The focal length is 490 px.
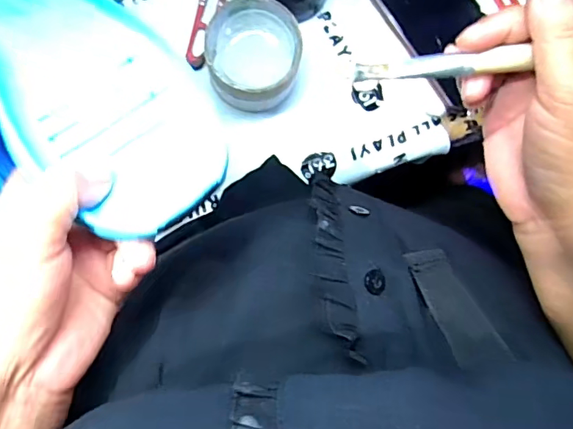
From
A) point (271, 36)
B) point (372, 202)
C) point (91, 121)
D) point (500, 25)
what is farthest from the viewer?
point (271, 36)

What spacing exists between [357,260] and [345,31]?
0.293 m

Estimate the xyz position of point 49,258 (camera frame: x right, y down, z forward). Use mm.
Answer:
(-100, 19, 202)

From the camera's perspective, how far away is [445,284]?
0.270m

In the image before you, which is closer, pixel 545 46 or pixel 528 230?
pixel 545 46

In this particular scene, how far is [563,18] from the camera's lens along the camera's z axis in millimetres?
215

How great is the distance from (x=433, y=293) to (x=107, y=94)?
206 millimetres

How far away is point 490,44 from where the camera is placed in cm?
23.7

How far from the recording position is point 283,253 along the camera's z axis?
27.5 centimetres

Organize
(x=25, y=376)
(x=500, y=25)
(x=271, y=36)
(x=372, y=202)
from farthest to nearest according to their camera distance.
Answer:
(x=271, y=36)
(x=372, y=202)
(x=500, y=25)
(x=25, y=376)

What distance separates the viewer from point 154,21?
451mm

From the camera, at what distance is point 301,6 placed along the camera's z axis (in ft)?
1.471

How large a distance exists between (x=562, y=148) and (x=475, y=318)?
0.096 metres

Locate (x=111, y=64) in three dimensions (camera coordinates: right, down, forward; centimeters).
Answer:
(-9.8, -8.4, 27.2)

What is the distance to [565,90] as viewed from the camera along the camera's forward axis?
217mm

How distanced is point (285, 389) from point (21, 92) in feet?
0.662

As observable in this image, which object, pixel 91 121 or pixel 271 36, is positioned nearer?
pixel 91 121

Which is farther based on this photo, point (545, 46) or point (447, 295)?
point (447, 295)

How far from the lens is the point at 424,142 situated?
47.2cm

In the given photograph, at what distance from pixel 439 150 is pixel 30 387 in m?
0.398

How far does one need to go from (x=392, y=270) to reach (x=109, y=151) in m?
0.157

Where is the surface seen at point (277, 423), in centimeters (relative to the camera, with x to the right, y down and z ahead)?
(-0.3, 7.0, 16.3)

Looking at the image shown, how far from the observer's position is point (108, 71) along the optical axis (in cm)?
27.0
